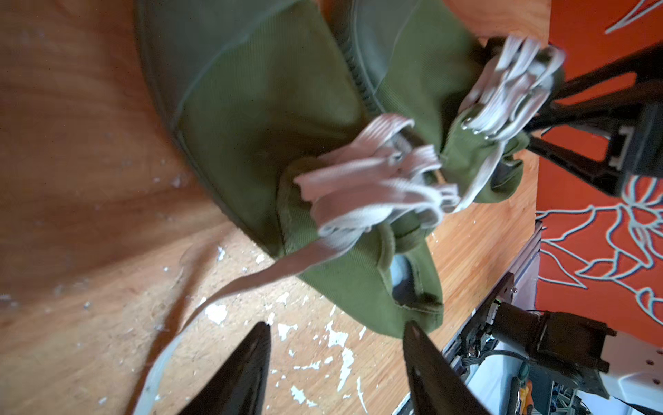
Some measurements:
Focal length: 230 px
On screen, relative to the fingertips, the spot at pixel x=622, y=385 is lower.
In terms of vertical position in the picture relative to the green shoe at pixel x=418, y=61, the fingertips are further down.
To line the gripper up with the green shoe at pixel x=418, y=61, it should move 6 cm to the right and 10 cm up.
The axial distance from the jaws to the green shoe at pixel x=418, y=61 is 12 cm.
